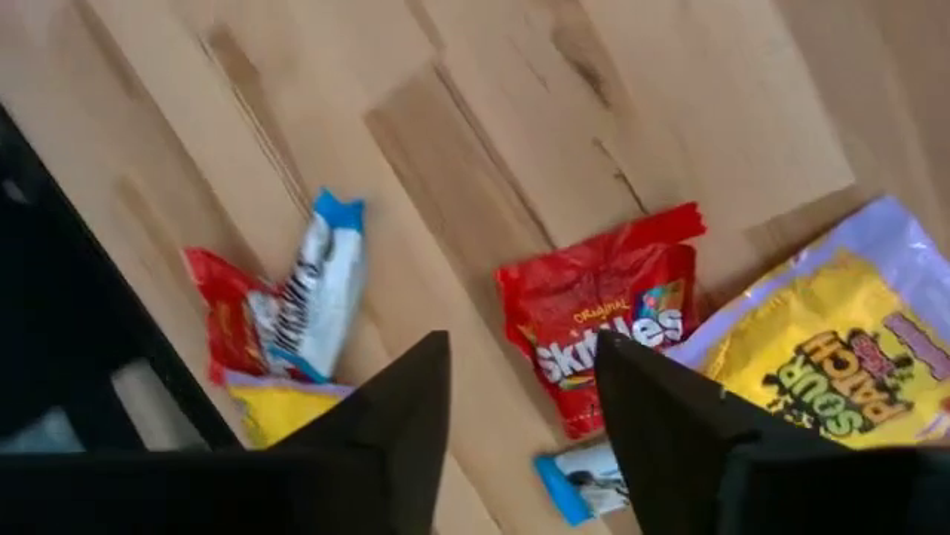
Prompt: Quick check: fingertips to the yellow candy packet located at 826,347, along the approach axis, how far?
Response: 1.4 in

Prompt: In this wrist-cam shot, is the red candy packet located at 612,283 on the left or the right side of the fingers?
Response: right

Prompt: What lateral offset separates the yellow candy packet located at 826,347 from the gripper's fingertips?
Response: 3.8 in to the right

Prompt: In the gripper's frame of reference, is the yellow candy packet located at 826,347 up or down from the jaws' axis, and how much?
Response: 0.8 in down

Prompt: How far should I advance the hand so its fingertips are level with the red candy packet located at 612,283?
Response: 2.4 in

